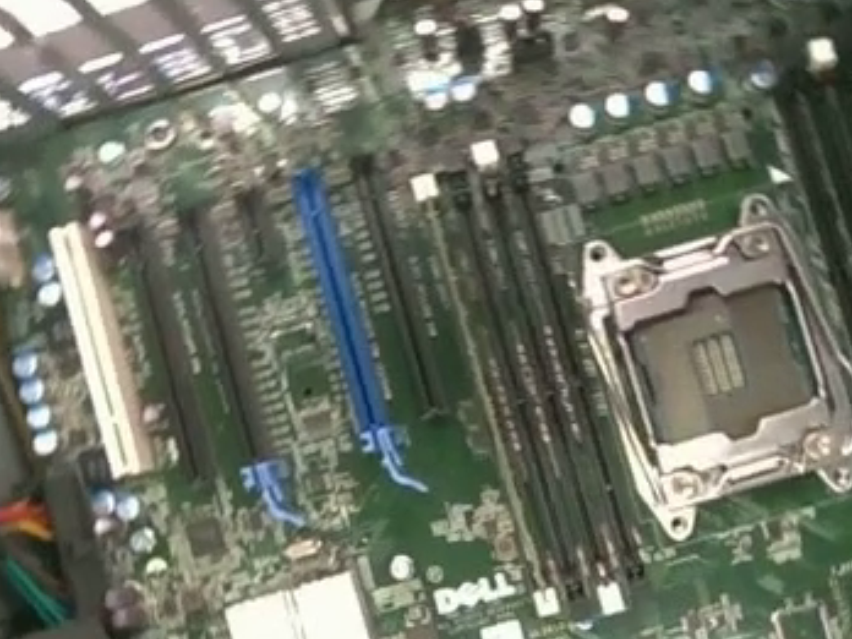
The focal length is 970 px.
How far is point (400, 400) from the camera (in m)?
0.327
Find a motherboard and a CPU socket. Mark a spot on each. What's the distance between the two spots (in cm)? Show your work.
Motherboard: at (515, 353), depth ≈ 32.5 cm
CPU socket: at (728, 378), depth ≈ 32.1 cm
Gap across the image ≈ 7.1 cm
Depth gap = 32.5 − 32.1 = 0.4 cm
Distance = √(gap across the image² + depth gap²) = √(7.1² + 0.4²) = 7.1 cm
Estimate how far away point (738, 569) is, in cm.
32.0
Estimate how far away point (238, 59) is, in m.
0.326
